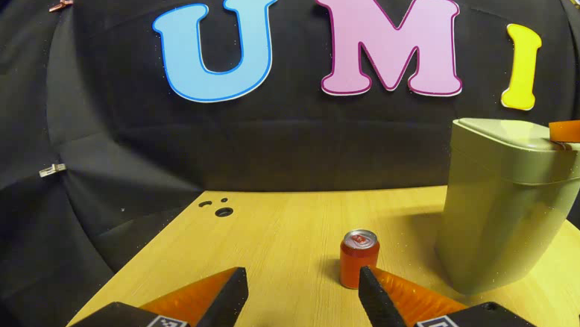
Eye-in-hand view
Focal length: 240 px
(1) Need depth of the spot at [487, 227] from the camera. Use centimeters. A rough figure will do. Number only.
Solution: 22
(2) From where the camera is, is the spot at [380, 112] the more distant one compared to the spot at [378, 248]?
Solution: Yes.
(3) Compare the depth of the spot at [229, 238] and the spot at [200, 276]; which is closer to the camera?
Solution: spot at [200, 276]
